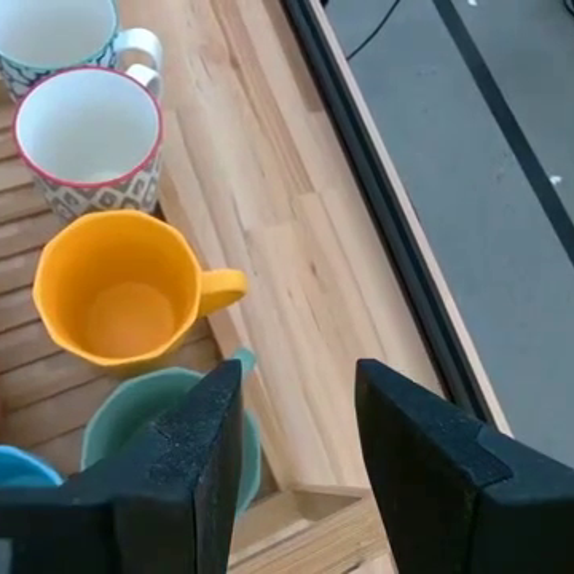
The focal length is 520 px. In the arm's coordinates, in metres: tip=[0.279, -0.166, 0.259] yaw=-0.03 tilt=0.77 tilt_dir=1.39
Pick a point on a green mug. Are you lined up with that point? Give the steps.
Green mug: pixel (149, 393)
Spot straight below the gripper: (214, 470)
Gap right in the image: about -0.043 m
Gap up in the image: about 0.034 m
Image right, in the arm's axes = (cos(yaw), sin(yaw)) = (cos(-0.03), sin(-0.03)) = (1.000, -0.030)
Image up, in the arm's axes = (-sin(yaw), cos(yaw)) = (0.030, 1.000)
Move = gap right * image right + gap up * image up = -0.043 * (1.000, -0.030) + 0.034 * (0.030, 1.000) = (-0.042, 0.035) m
New position = tip + move = (0.279, -0.166) + (-0.042, 0.035) = (0.237, -0.131) m
Distance to move = sqrt((-0.042)^2 + 0.035^2) = 0.055 m
Lined up (within 0.02 m)? 0.055 >= 0.02, so no
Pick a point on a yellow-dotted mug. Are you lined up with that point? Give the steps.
Yellow-dotted mug: pixel (123, 287)
Spot straight below the gripper: (214, 470)
Gap right in the image: about -0.071 m
Gap up in the image: about 0.121 m
Image right, in the arm's axes = (cos(yaw), sin(yaw)) = (cos(-0.03), sin(-0.03)) = (1.000, -0.030)
Image up, in the arm's axes = (-sin(yaw), cos(yaw)) = (0.030, 1.000)
Move = gap right * image right + gap up * image up = -0.071 * (1.000, -0.030) + 0.121 * (0.030, 1.000) = (-0.067, 0.123) m
New position = tip + move = (0.279, -0.166) + (-0.067, 0.123) = (0.212, -0.043) m
Distance to move = sqrt((-0.067)^2 + 0.123^2) = 0.140 m
Lined up (within 0.02 m)? 0.140 >= 0.02, so no
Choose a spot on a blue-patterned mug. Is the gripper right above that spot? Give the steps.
Blue-patterned mug: pixel (45, 37)
Spot straight below the gripper: (214, 470)
Gap right in the image: about -0.123 m
Gap up in the image: about 0.247 m
Image right, in the arm's axes = (cos(yaw), sin(yaw)) = (cos(-0.03), sin(-0.03)) = (1.000, -0.030)
Image up, in the arm's axes = (-sin(yaw), cos(yaw)) = (0.030, 1.000)
Move = gap right * image right + gap up * image up = -0.123 * (1.000, -0.030) + 0.247 * (0.030, 1.000) = (-0.116, 0.251) m
New position = tip + move = (0.279, -0.166) + (-0.116, 0.251) = (0.163, 0.085) m
Distance to move = sqrt((-0.116)^2 + 0.251^2) = 0.277 m
Lined up (within 0.02 m)? 0.277 >= 0.02, so no
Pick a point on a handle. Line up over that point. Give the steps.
Handle: pixel (222, 284)
Spot straight below the gripper: (214, 470)
Gap right in the image: about -0.005 m
Gap up in the image: about 0.097 m
Image right, in the arm's axes = (cos(yaw), sin(yaw)) = (cos(-0.03), sin(-0.03)) = (1.000, -0.030)
Image up, in the arm's axes = (-sin(yaw), cos(yaw)) = (0.030, 1.000)
Move = gap right * image right + gap up * image up = -0.005 * (1.000, -0.030) + 0.097 * (0.030, 1.000) = (-0.002, 0.097) m
New position = tip + move = (0.279, -0.166) + (-0.002, 0.097) = (0.277, -0.069) m
Distance to move = sqrt((-0.002)^2 + 0.097^2) = 0.097 m
Lined up already (within 0.02 m)? 0.097 >= 0.02, so no
